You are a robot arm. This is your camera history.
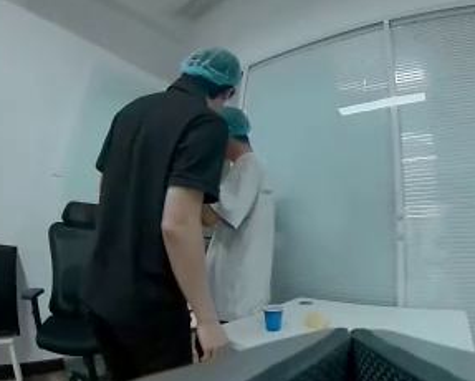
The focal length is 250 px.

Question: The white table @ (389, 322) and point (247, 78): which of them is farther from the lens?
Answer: Point (247, 78).

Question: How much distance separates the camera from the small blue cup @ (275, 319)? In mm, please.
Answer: ~756 millimeters.

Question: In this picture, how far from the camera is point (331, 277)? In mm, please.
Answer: ~1141 millimeters.

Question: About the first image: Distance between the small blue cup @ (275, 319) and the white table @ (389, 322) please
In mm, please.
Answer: ~404 millimeters.

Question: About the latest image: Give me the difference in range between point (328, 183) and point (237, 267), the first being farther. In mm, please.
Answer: ~305 millimeters.

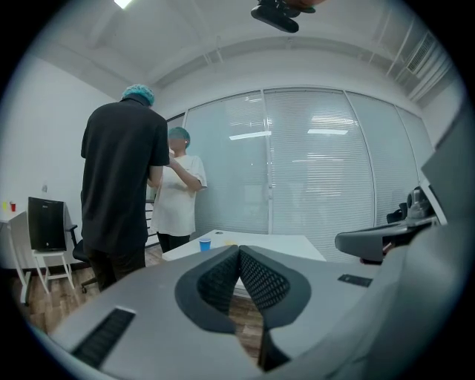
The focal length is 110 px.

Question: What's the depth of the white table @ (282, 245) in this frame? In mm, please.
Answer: ~637 millimeters.

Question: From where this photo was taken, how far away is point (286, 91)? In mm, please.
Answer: ~1010 millimeters.

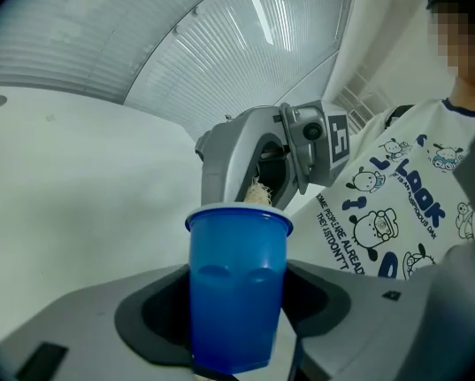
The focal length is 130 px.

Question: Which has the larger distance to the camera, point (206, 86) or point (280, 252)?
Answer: Point (206, 86).

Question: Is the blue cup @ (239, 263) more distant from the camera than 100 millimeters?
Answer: No.

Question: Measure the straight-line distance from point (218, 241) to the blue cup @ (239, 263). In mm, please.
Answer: ~18 millimeters.

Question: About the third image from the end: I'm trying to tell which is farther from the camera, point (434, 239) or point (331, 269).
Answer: Point (331, 269).

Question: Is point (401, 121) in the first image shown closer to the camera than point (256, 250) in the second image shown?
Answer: No.

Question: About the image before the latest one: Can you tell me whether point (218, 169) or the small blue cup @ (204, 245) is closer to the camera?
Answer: The small blue cup @ (204, 245).

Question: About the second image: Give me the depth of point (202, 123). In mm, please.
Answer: ~1286 millimeters.

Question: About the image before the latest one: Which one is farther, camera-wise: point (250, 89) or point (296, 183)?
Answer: Point (250, 89).

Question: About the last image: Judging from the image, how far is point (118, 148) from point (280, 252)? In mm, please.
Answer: ~358 millimeters.

